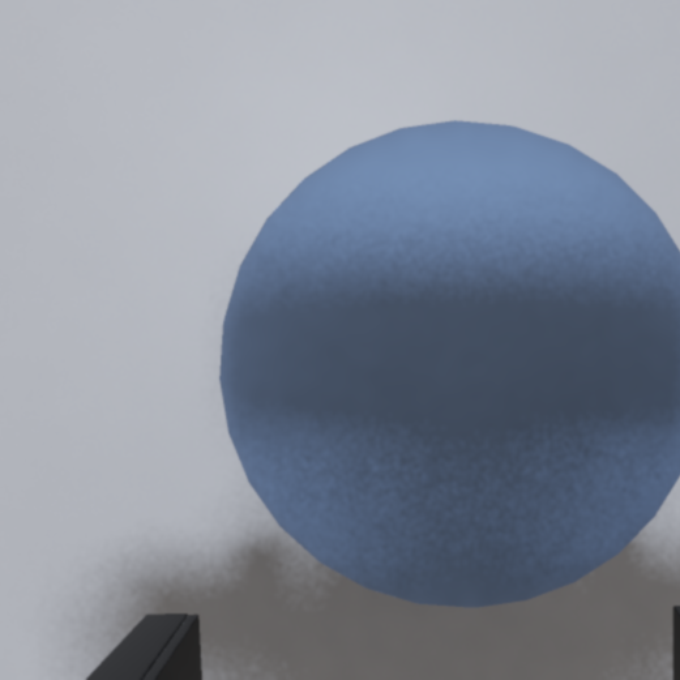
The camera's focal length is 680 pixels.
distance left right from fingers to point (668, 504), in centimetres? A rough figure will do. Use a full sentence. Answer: The sideways correction needed to align the end effector with point (668, 504) is 5 centimetres to the right.
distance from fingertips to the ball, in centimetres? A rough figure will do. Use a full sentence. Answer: From the end effector fingertips to the ball it is 5 centimetres.
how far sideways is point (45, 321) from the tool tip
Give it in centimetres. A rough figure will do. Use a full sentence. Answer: The lateral shift required before the jaws line up with point (45, 321) is 7 centimetres to the left.
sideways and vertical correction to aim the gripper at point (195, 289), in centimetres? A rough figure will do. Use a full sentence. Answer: Lining the jaws up with point (195, 289) requires a translation of 5 centimetres to the left and 5 centimetres up.
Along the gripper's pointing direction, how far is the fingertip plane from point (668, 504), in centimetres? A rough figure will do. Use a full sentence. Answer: In the gripper's forward direction, the gap from the tips to point (668, 504) measures 5 centimetres.
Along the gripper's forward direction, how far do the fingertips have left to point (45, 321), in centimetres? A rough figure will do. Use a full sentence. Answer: Looking down the gripper's axis, the fingertips are behind point (45, 321) by 4 centimetres.
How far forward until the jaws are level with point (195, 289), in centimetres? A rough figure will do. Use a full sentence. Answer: The approach-axis offset between the TCP and point (195, 289) is 4 centimetres.
